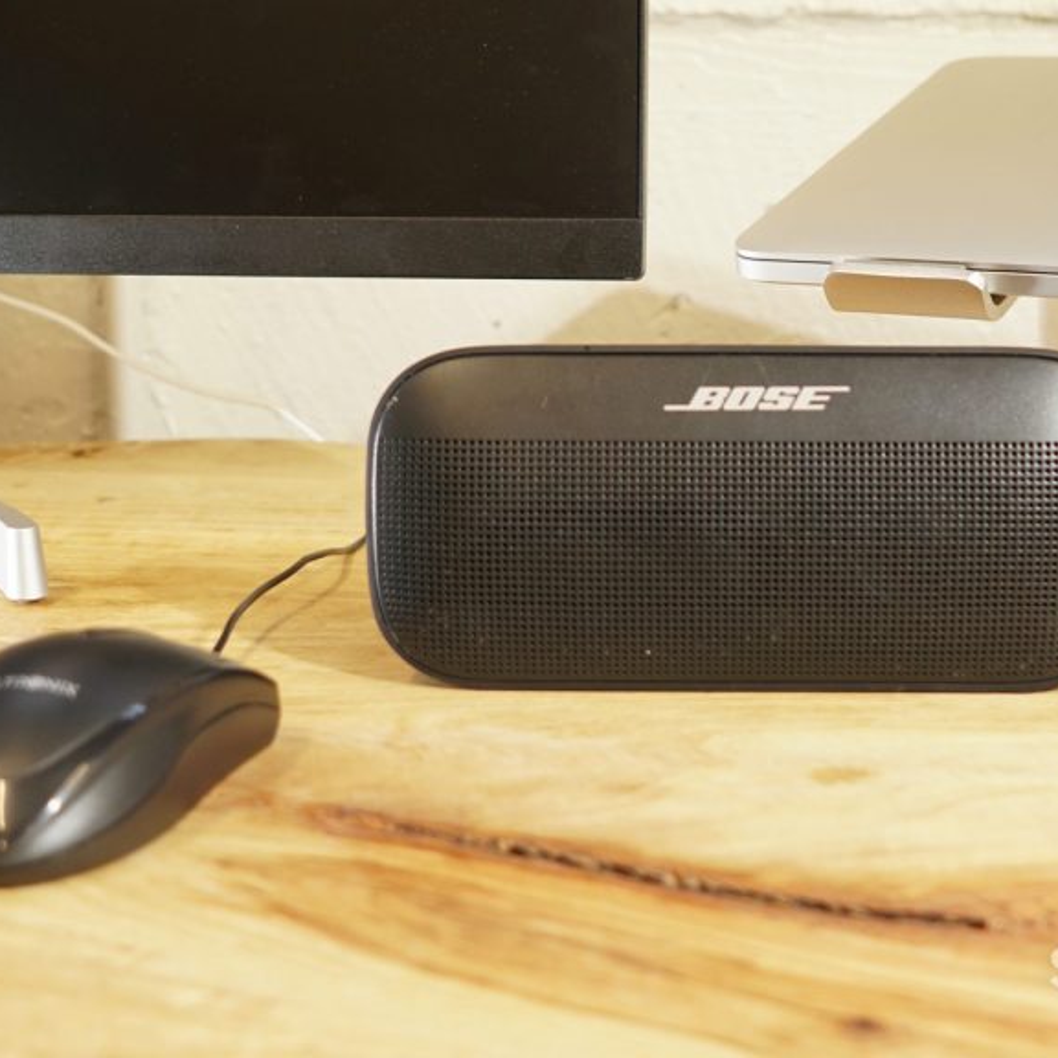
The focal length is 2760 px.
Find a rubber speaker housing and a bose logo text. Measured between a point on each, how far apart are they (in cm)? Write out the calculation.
Rubber speaker housing: at (752, 517), depth ≈ 71.9 cm
Bose logo text: at (759, 399), depth ≈ 71.9 cm
Gap in the image plane ≈ 3.0 cm
Depth gap = 71.9 - 71.9 = 0.0 cm
Distance = sqrt(gap in the image plane^2 + depth gap^2) = sqrt(3.0^2 + 0.0^2) = 3.0 cm
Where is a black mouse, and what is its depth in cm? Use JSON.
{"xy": [76, 752], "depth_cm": 62.2}
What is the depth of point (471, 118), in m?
0.785
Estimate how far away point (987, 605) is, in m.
0.722
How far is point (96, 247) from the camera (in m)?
0.803
